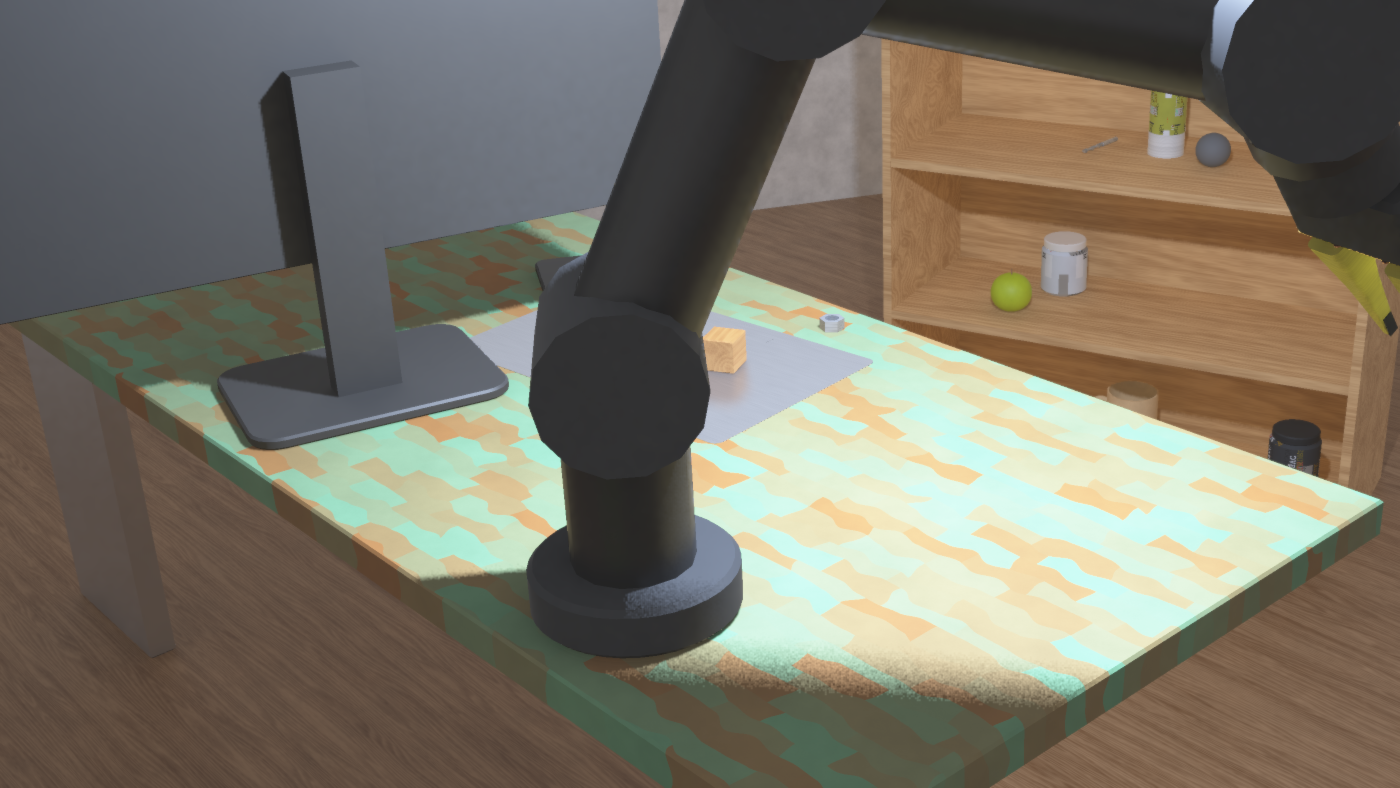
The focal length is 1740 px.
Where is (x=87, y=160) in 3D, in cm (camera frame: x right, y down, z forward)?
(-46.3, -17.7, 131.8)

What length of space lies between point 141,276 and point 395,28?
0.917 feet

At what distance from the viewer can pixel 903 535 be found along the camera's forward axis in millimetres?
1209

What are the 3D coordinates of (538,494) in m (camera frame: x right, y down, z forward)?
(-0.120, 0.075, 1.293)

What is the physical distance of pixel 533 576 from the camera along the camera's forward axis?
111.5 centimetres

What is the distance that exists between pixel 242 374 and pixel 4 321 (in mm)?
221

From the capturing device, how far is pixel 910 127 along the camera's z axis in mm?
3075

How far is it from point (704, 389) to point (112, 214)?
571 mm

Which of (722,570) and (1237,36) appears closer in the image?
(1237,36)

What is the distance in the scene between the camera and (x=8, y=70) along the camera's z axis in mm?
1271

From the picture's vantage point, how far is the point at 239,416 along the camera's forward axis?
4.672 ft

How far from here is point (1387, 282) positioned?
2.799 metres

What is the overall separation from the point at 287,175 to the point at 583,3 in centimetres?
28.2

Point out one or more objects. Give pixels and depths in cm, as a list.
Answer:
- monitor (304, 166): 136.6 cm

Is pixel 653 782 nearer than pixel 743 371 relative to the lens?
No

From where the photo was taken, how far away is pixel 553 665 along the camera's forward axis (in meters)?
1.083

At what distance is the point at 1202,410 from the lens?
127.49 inches
